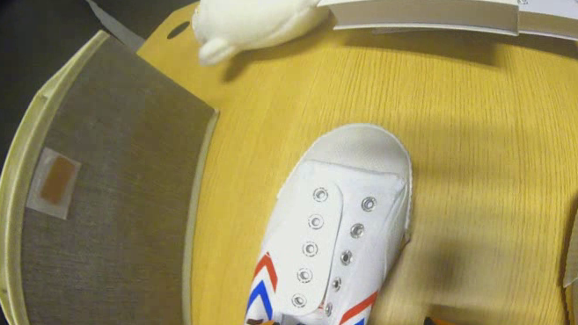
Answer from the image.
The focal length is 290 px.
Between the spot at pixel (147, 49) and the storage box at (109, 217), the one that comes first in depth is the storage box at (109, 217).
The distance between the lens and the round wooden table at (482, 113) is 18.6 centimetres.
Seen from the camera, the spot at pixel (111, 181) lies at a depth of 18.8 centimetres.
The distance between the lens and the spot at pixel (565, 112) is 15.3 centimetres.
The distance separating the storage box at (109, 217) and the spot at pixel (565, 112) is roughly 37.0 centimetres.
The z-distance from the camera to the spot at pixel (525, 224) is 14.1 centimetres.
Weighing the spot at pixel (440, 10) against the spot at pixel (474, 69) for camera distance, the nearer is the spot at pixel (440, 10).
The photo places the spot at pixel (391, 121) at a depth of 21.4 centimetres.
